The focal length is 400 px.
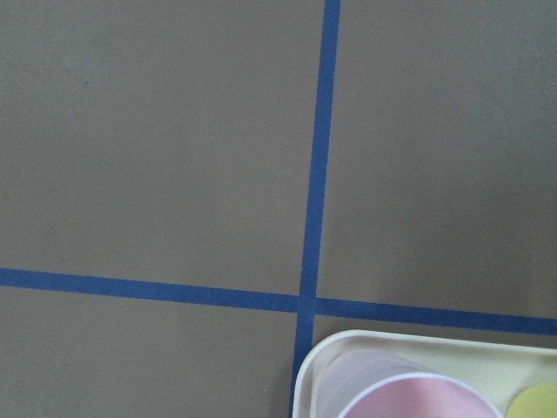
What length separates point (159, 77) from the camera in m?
0.246

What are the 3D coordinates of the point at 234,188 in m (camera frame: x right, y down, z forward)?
(-0.026, -0.013, 0.242)

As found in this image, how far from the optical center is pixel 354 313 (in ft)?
0.780

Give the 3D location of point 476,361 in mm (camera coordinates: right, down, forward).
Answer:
(115, 88, 234)

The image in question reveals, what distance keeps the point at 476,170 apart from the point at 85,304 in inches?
9.70

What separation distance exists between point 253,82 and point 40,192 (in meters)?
0.142

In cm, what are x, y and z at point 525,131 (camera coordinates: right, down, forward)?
(15.5, -5.0, 25.2)

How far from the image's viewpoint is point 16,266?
0.764ft

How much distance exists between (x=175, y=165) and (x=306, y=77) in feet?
0.318

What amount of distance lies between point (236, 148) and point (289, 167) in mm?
34

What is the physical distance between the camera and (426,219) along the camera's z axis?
245mm

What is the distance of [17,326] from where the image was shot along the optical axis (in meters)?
0.229

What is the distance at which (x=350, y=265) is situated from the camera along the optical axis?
24.0 cm

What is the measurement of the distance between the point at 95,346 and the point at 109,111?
137mm

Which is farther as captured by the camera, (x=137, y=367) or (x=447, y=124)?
(x=447, y=124)

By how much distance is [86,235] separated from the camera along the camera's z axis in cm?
23.6

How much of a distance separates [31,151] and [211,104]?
0.359 ft

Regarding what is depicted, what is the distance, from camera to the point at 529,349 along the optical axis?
23.0 cm

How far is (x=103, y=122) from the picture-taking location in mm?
242

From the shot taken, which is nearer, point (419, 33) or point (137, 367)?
point (137, 367)

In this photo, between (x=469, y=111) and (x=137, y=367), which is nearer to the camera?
(x=137, y=367)
